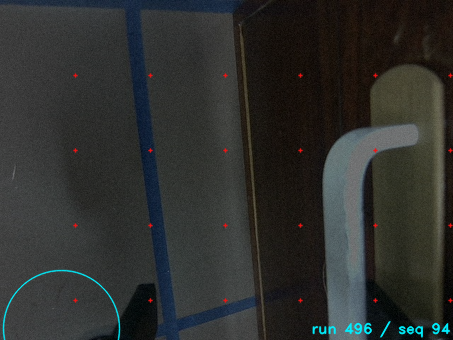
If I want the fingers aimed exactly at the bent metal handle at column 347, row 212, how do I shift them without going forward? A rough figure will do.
Right: 3 cm, up: 5 cm
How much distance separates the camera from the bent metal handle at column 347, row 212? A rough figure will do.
11 cm
